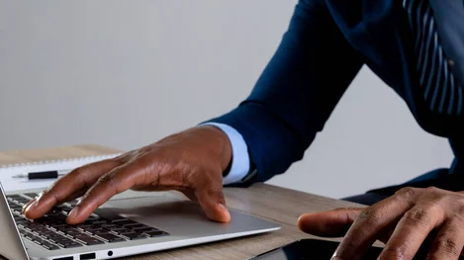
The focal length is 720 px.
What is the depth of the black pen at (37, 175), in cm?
109.3
